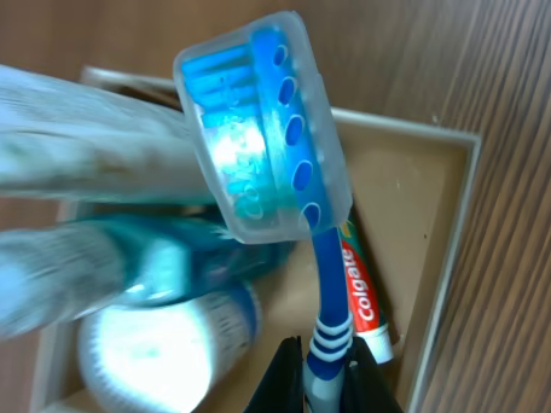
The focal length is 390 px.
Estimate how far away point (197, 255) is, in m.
0.16
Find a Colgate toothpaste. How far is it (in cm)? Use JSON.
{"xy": [363, 296], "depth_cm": 24.4}
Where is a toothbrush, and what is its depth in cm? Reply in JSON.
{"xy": [324, 272], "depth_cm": 8.4}
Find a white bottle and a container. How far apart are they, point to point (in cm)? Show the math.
White bottle: pixel (151, 355), depth ≈ 21.6 cm
Container: pixel (453, 243), depth ≈ 25.5 cm
Offset in the image plane ≈ 18.9 cm
Depth offset = 25.5 - 21.6 = 3.9 cm
Total distance = √(offset in the image plane² + depth offset²) = √(18.9² + 3.9²) = 19.3 cm
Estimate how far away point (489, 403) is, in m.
0.26
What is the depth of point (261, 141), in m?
0.07
